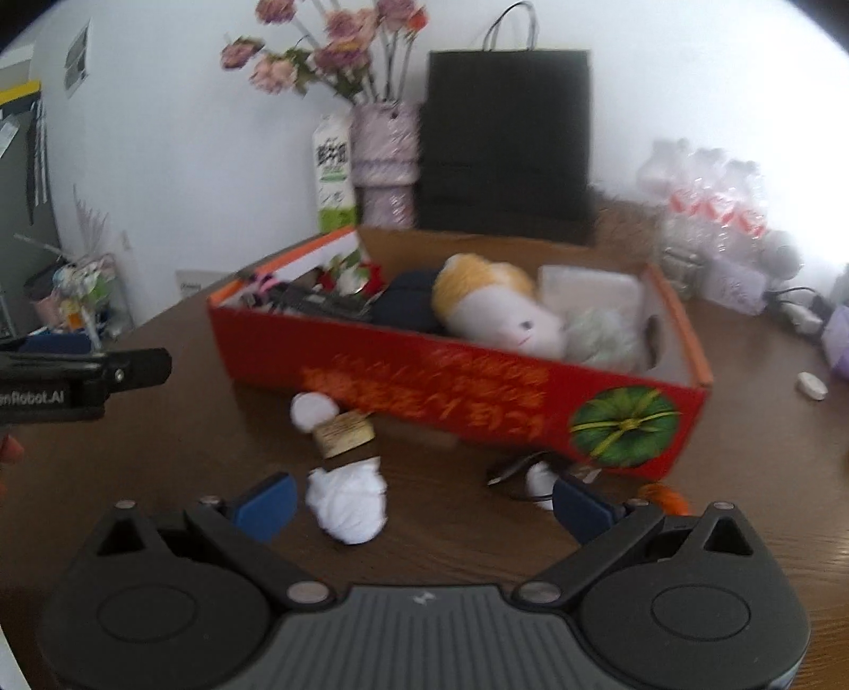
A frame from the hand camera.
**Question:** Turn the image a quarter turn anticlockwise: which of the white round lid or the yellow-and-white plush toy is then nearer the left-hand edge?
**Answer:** the yellow-and-white plush toy

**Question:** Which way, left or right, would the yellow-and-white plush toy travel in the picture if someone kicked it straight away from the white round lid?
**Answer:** right

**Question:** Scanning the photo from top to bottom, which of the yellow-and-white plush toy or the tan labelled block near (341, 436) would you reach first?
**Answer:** the yellow-and-white plush toy

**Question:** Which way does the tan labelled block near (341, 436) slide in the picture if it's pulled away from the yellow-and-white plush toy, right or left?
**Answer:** left

